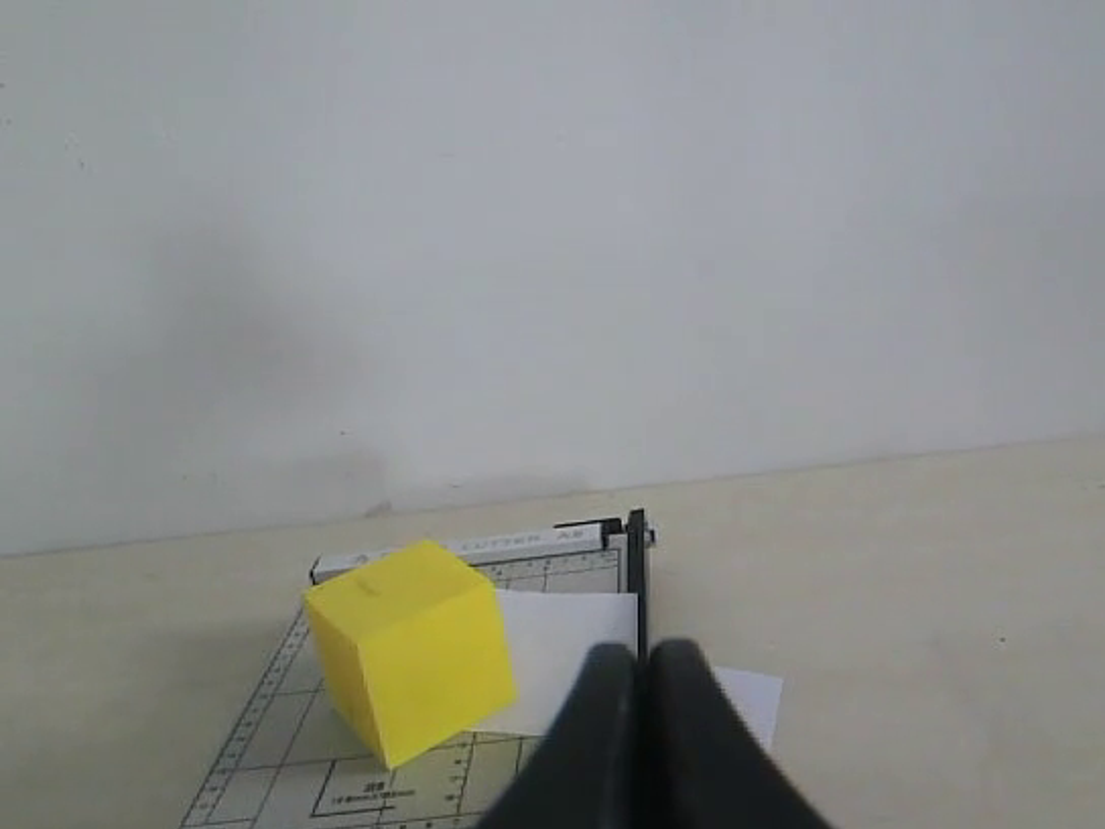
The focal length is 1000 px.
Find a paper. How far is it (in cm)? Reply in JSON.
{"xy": [553, 628], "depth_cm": 48.6}
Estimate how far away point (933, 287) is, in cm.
65.0
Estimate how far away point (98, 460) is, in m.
0.708
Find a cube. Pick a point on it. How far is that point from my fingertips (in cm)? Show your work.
Where the fingertips would meet: pixel (642, 710), depth ≈ 12.0 cm
Cube: pixel (409, 630), depth ≈ 39.7 cm
Forward = object depth - fingertip depth = 39.7 - 12.0 = 27.7 cm
Right of the fingertips ≈ -9.3 cm
Down from the fingertips ≈ 4.2 cm
Total distance = √(forward² + right² + down²) = √(27.7² + (-9.3)² + 4.2²) = 29.5 cm
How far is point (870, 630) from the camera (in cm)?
51.9
